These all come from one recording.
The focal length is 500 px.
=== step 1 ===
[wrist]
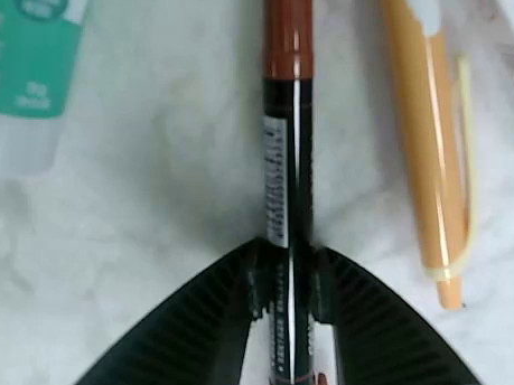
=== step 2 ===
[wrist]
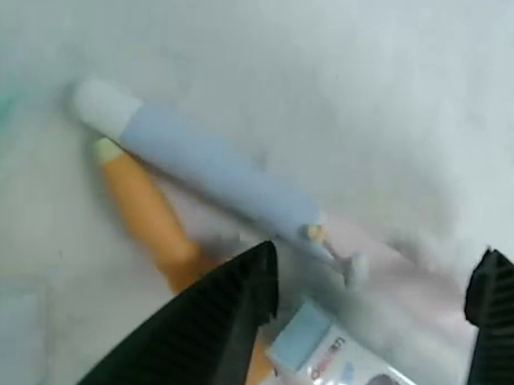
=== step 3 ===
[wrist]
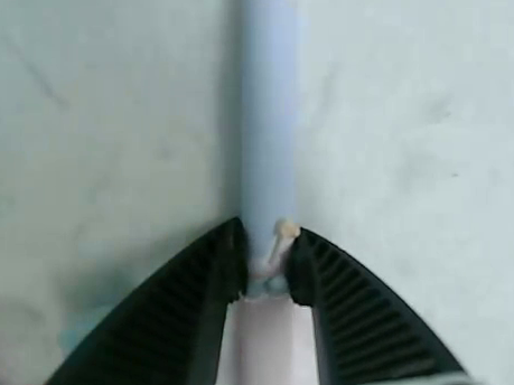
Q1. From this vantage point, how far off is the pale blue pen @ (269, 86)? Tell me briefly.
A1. 119 mm from the camera.

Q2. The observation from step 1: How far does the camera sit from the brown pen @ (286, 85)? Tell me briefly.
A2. Roughly 102 mm from the viewpoint.

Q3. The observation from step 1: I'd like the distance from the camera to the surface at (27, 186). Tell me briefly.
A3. About 118 mm from the camera.

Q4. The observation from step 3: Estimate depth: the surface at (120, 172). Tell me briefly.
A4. 128 mm, roughly.

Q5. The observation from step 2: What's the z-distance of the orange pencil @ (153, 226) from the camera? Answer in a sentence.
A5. It's roughly 128 mm from the lens.

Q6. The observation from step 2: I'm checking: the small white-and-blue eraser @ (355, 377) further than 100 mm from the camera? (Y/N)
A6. Y

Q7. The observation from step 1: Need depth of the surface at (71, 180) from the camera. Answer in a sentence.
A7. The camera is 117 mm from the surface at (71, 180).

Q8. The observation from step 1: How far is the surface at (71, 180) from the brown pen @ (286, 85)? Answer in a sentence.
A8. I'd say 53 mm.

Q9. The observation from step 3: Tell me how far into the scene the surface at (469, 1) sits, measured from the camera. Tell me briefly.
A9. Close to 120 mm.

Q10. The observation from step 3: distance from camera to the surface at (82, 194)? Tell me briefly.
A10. 129 mm or so.

